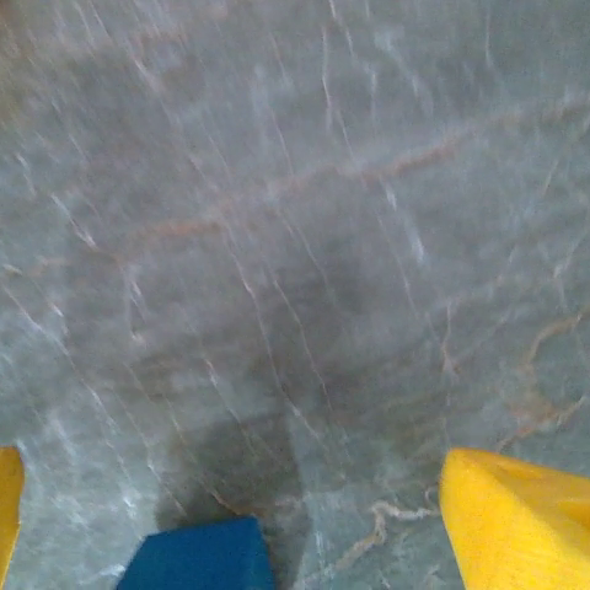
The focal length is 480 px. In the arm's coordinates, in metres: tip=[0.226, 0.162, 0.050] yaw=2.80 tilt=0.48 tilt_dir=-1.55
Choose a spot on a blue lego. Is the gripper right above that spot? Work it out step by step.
Blue lego: pixel (196, 559)
Spot straight below the gripper: (257, 420)
Offset right in the image ~ -0.012 m
Offset up in the image ~ -0.028 m
Image right, in the arm's axes = (cos(yaw), sin(yaw)) = (cos(2.80), sin(2.80)) = (-0.942, 0.335)
Image up, in the arm's axes = (-sin(yaw), cos(yaw)) = (-0.335, -0.942)
Move = offset right * image right + offset up * image up = -0.012 * (-0.942, 0.335) + (-0.028) * (-0.335, -0.942) = (0.021, 0.022) m
Goal = tip + move = (0.226, 0.162) + (0.021, 0.022) = (0.247, 0.184) m
Distance to move = sqrt(0.021**2 + 0.022**2) = 0.030 m
Lined up (within 0.02 m)? 0.030 >= 0.02, so no
